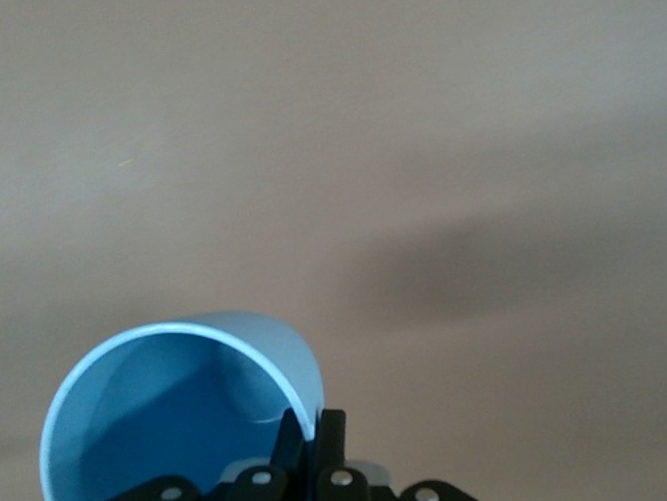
- distance camera to the cup near (176,419): 19.9 centimetres.
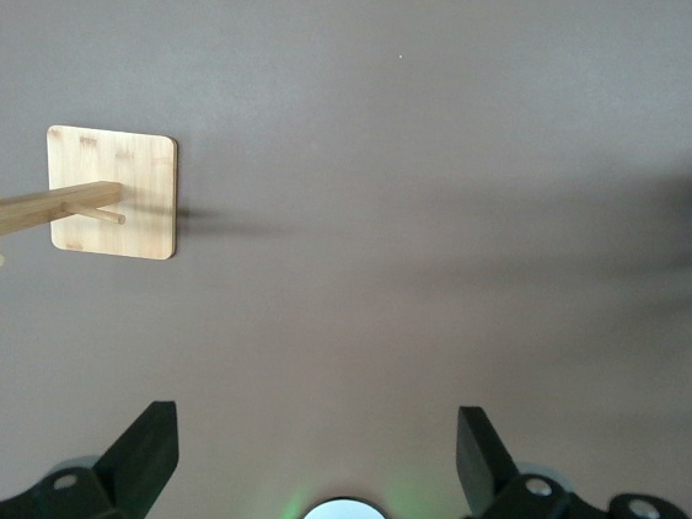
- distance camera to pixel (196,16): 56.6 centimetres.
